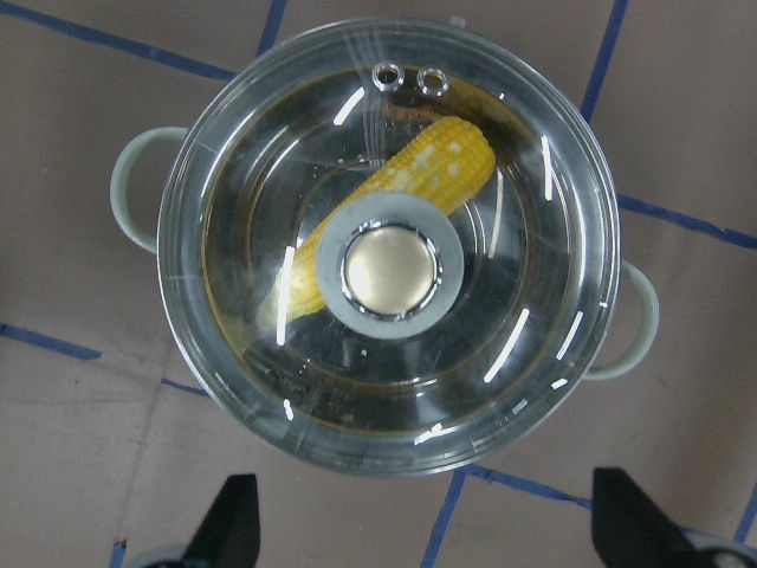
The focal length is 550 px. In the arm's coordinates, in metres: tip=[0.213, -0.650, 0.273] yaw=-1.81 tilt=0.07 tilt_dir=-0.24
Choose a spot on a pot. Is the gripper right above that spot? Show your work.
Pot: pixel (390, 265)
Where the gripper would land: (399, 352)
Error right in the picture: about -0.007 m
Error up in the picture: about 0.062 m
Picture right, in the arm's axes = (cos(yaw), sin(yaw)) = (cos(-1.81), sin(-1.81)) = (-0.237, -0.972)
Picture up, in the arm's axes = (-sin(yaw), cos(yaw)) = (0.972, -0.237)
Move = error right * picture right + error up * picture up = -0.007 * (-0.237, -0.972) + 0.062 * (0.972, -0.237) = (0.062, -0.008) m
Target = tip + move = (0.213, -0.650) + (0.062, -0.008) = (0.275, -0.658) m
Distance to move = sqrt(0.062^2 + (-0.008)^2) = 0.063 m
Lined up (within 0.02 m)? 0.063 >= 0.02, so no
